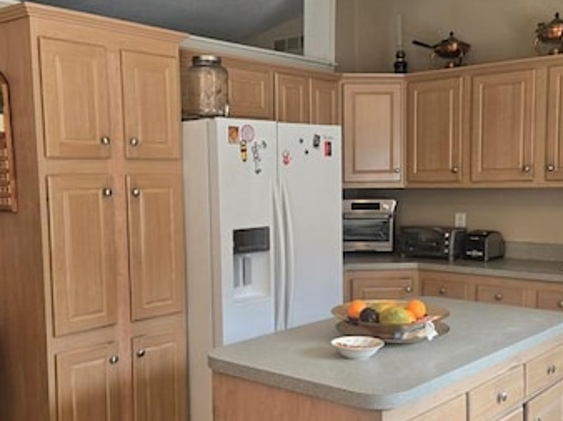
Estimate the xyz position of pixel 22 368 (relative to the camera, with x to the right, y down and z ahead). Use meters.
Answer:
(-1.10, 0.67, 2.97)

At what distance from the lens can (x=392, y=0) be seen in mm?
5178

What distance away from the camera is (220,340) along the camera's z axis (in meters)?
3.27

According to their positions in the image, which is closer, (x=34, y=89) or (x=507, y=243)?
(x=34, y=89)

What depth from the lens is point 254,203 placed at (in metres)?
3.41

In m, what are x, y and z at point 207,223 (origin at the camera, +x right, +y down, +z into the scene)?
(-0.35, 0.07, 3.30)

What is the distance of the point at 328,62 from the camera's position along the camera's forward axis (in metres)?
4.91

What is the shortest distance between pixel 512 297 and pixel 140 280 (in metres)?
2.19

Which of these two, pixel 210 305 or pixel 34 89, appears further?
pixel 210 305

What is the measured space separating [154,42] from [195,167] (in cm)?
58

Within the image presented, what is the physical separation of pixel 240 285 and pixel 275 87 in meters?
1.42

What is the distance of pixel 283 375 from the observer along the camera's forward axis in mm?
1936

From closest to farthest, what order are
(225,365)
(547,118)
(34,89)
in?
(225,365), (34,89), (547,118)

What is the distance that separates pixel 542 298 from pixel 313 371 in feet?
8.05

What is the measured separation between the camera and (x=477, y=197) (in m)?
4.86

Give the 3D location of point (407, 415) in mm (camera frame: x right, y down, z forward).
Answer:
(336, 547, 1830)

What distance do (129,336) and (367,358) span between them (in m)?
1.43

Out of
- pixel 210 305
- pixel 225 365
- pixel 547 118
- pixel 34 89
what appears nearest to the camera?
pixel 225 365

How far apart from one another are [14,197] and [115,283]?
21.7 inches

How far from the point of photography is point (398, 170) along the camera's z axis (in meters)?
4.80

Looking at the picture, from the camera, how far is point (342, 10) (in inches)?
201

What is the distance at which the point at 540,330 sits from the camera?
2.46 m

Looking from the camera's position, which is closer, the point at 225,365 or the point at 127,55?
the point at 225,365
